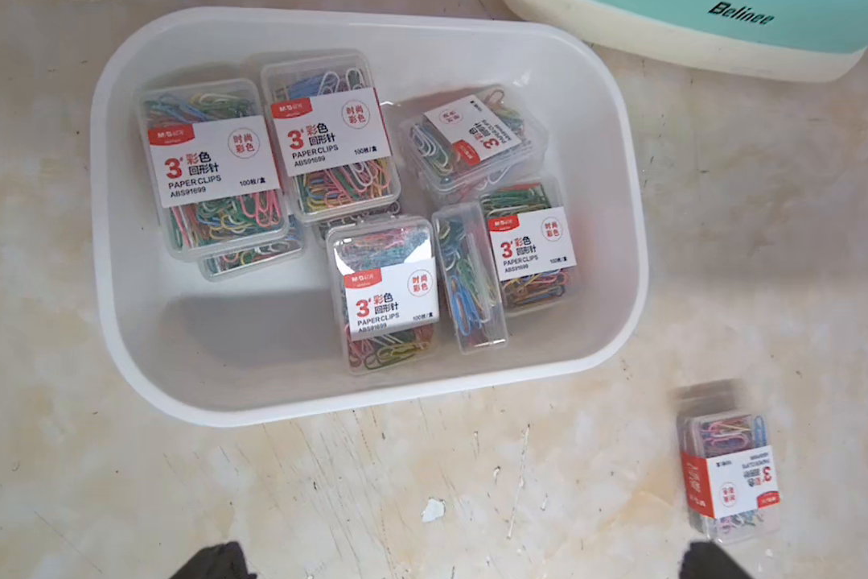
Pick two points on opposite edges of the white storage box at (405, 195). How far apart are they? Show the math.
Physical size ≈ 24.3 cm
Opposite edges: (93, 231), (635, 169)
Apparent size = √((635 − 93)² + (231 − 169)²) = 546 px
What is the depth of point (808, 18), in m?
0.324
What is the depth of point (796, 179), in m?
0.390
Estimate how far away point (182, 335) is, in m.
0.260
